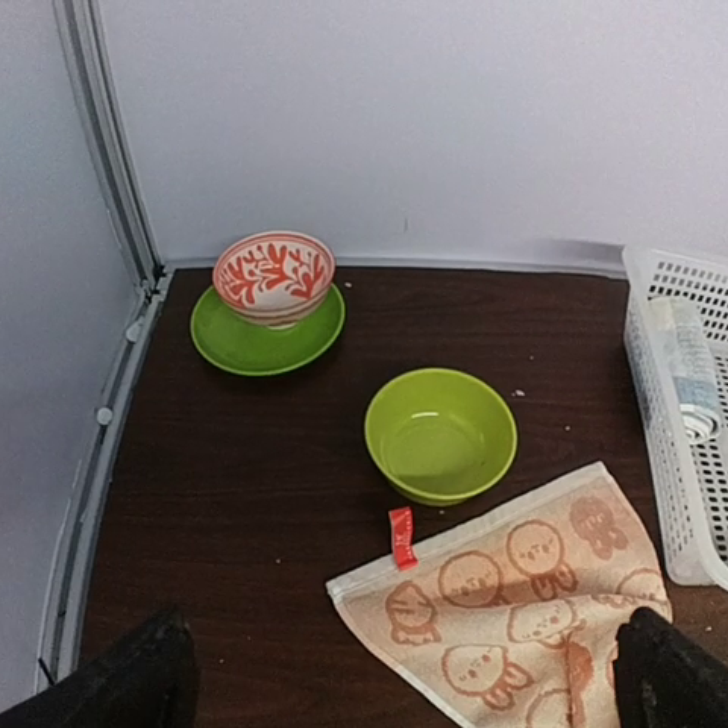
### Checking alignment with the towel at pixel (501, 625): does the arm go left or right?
Right.

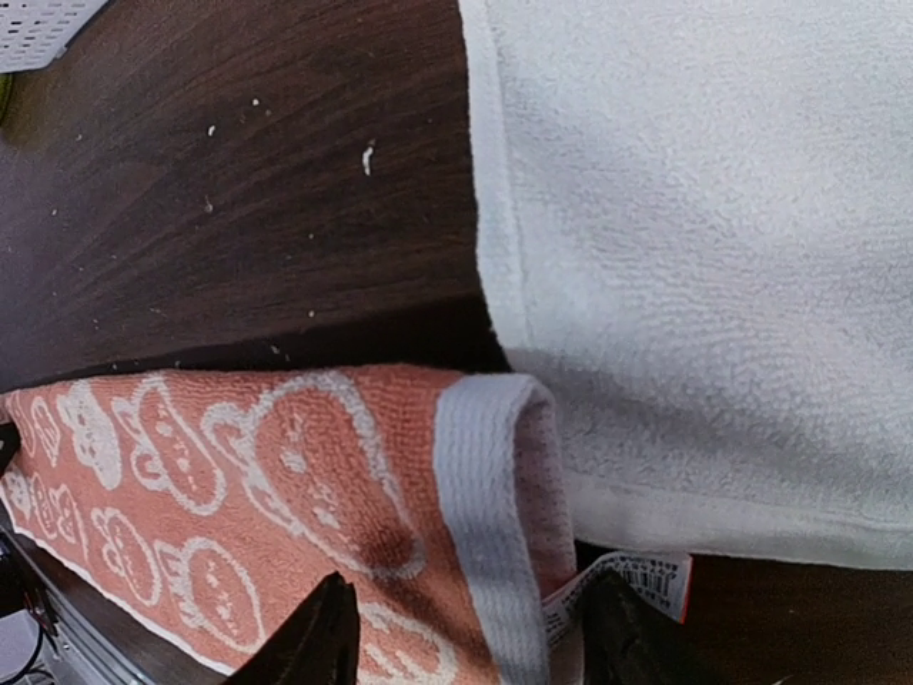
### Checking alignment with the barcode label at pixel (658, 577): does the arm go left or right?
Right.

